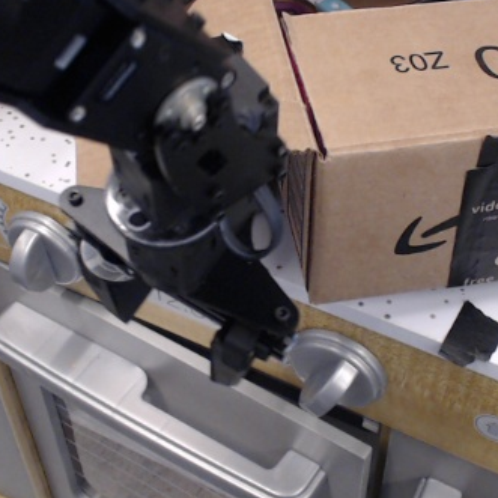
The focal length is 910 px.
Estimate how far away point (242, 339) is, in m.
0.334
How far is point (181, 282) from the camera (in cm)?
31.6
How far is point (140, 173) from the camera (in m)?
0.261
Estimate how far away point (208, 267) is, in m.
0.325
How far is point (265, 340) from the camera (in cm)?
33.8
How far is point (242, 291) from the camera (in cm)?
32.7
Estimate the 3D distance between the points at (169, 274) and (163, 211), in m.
0.051
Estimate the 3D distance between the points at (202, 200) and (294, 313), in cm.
7.7
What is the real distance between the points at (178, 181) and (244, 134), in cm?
2.2
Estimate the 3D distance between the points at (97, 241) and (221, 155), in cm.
11.7
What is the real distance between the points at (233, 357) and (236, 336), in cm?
0.8
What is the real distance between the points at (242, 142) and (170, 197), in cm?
3.0
